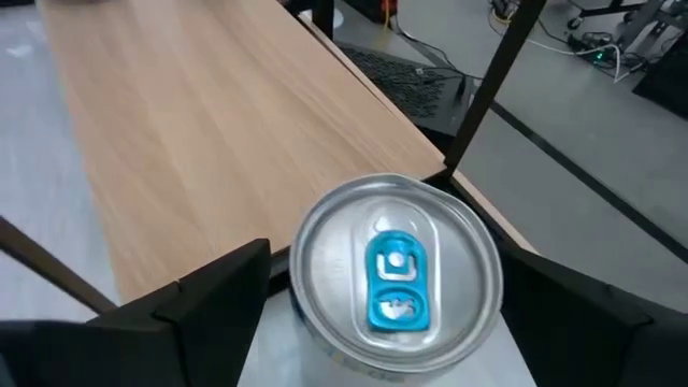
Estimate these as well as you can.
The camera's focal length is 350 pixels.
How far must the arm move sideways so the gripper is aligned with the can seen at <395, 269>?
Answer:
Taken left-right from the claw, the can seen at <395, 269> is located 0.1 centimeters right.
